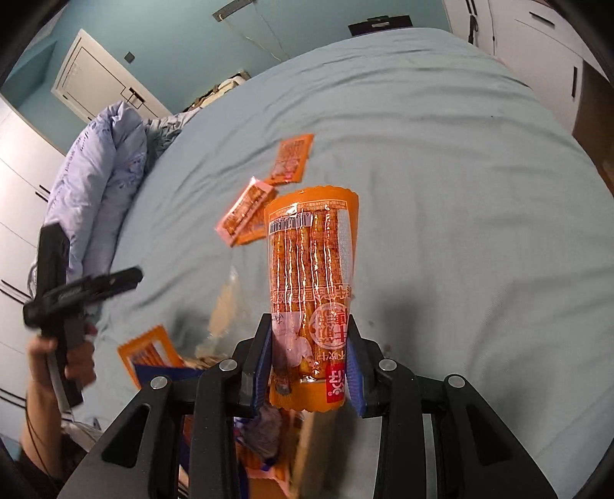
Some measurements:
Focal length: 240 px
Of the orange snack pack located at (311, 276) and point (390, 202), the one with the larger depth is point (390, 202).
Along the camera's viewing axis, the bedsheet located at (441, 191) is 22.7 cm out.
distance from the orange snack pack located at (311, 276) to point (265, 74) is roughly 94.6 cm
